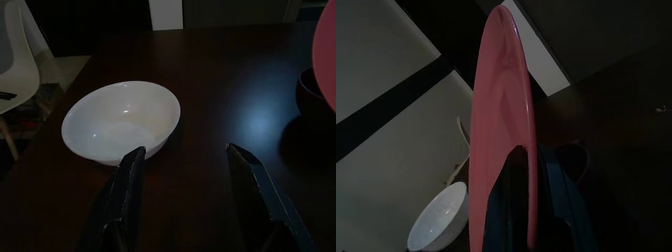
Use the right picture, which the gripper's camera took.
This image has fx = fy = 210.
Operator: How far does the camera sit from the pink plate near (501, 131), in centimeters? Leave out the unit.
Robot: 16.3
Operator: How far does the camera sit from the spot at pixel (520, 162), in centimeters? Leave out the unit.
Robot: 8.1
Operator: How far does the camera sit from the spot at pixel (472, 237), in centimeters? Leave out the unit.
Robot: 19.8
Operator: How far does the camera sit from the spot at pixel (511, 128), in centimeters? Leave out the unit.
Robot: 14.3
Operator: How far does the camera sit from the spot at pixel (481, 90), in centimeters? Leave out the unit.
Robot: 19.7
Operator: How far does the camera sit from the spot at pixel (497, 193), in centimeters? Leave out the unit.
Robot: 7.4
